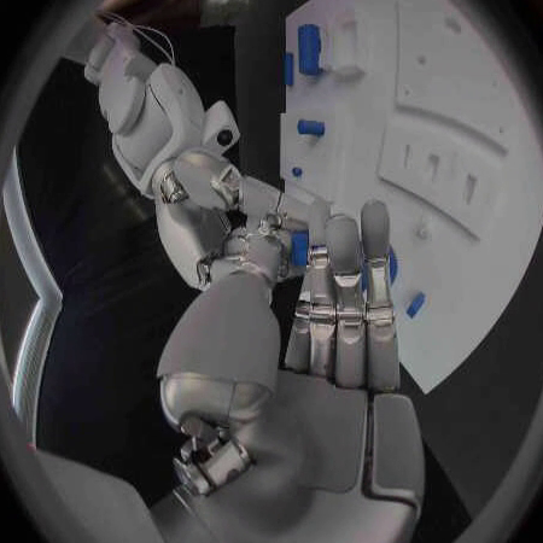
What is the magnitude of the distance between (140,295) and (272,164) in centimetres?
99.6

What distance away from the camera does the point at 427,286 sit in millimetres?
123

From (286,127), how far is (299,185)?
3.62 inches

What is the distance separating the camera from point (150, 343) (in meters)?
0.62

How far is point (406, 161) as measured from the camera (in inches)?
4.30

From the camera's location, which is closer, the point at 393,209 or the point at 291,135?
the point at 393,209

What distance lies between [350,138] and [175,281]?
40.54 inches

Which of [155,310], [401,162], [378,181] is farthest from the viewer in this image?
[155,310]

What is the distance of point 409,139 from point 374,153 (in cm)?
4.6

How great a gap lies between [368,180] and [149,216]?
68.98 inches

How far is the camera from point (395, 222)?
0.14m

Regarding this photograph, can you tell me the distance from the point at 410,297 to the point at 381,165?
12.2 cm

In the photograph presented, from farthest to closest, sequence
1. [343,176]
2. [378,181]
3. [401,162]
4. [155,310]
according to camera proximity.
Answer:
[155,310], [343,176], [378,181], [401,162]

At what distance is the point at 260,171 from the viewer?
1.466ft

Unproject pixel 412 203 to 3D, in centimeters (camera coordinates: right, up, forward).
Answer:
(13.9, 5.6, 12.1)

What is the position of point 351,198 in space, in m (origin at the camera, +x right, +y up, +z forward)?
(0.105, 0.078, 0.193)

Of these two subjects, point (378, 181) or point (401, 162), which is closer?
point (401, 162)

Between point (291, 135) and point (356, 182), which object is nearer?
point (356, 182)

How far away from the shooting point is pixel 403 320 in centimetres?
15.9

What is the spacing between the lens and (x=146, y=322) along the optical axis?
0.70 m

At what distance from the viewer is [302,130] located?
0.575ft

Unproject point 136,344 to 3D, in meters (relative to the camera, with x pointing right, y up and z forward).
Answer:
(-0.658, -0.276, 0.611)

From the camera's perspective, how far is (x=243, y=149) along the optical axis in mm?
515
